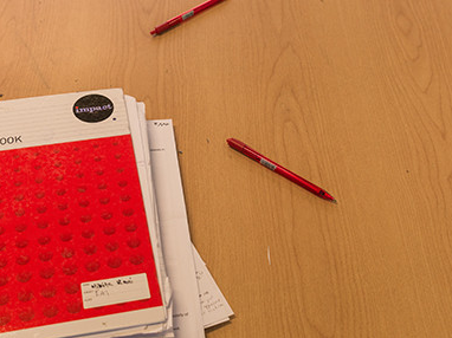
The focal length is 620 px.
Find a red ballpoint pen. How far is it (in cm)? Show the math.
Position in the image: (279, 169)
Endpoints: (227, 140), (336, 201)
Size in pixels = sqrt((336 - 227)^2 + (201 - 140)^2) = 125 px
True size: about 13.2 cm
Depth = focal length * true size / size in pixels = 620 * 13.2 / 125 = 65.5 cm
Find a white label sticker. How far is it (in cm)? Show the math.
Position in the image: (115, 291)
Endpoints: (82, 296), (148, 285)
Size in pixels = sqrt((148 - 82)^2 + (296 - 285)^2) = 67 px
True size: about 5.9 cm
Depth = focal length * true size / size in pixels = 620 * 5.9 / 67 = 54.6 cm
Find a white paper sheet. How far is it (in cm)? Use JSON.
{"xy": [175, 242], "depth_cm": 60.3}
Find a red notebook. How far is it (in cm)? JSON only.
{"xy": [36, 229], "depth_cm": 58.1}
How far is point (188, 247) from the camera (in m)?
0.601
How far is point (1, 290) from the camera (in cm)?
55.0
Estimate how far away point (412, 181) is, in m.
0.643
